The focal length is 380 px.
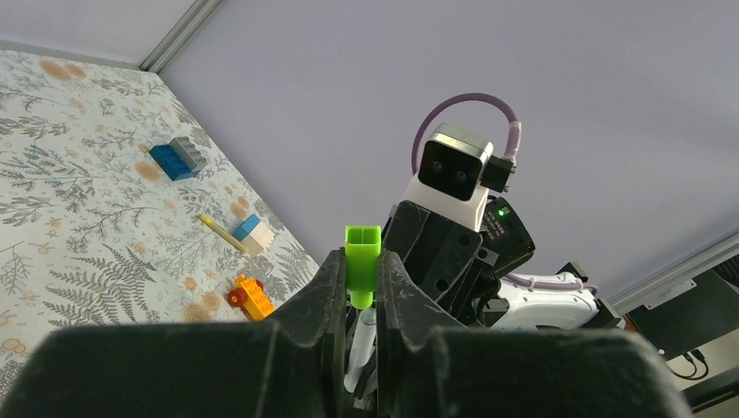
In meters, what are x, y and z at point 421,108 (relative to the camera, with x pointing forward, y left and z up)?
(0.773, -0.103, 0.216)

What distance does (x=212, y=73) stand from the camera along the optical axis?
822 millimetres

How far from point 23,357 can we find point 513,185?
77.2cm

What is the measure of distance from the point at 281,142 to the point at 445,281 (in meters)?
0.69

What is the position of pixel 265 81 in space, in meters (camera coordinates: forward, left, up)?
(0.809, 0.229, 0.285)

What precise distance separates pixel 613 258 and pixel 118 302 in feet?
2.88

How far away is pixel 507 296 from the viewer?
408 millimetres

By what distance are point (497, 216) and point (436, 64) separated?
52.3cm

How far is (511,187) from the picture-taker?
77.5 centimetres

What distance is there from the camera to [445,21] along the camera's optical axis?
72.5 centimetres

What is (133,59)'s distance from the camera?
785 millimetres

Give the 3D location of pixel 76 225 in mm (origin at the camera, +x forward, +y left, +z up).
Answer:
(446, 355, -16)

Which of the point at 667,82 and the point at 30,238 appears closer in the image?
the point at 30,238

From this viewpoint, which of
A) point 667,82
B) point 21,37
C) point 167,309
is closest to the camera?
point 167,309

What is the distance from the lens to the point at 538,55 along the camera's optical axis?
2.335ft

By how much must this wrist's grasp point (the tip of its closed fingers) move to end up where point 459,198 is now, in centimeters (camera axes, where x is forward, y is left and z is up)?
(11.4, -6.4, 2.9)

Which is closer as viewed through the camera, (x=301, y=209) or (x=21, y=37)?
(x=21, y=37)

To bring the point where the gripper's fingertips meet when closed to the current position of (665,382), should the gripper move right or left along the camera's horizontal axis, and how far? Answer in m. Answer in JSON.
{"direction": "right", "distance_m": 0.029}

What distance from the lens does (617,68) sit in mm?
695

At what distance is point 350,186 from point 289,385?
2.644 feet

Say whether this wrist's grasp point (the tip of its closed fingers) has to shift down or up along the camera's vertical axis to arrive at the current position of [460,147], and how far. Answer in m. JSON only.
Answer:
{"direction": "up", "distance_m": 0.061}

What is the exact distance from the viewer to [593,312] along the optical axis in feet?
1.54

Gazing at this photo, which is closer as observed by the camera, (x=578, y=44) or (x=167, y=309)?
(x=167, y=309)

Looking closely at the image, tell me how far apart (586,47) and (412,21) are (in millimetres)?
332

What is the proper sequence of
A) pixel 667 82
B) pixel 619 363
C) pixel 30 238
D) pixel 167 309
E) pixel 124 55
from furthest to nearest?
pixel 124 55, pixel 667 82, pixel 167 309, pixel 30 238, pixel 619 363

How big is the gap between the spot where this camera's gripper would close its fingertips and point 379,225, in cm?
70.0

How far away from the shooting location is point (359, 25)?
752mm
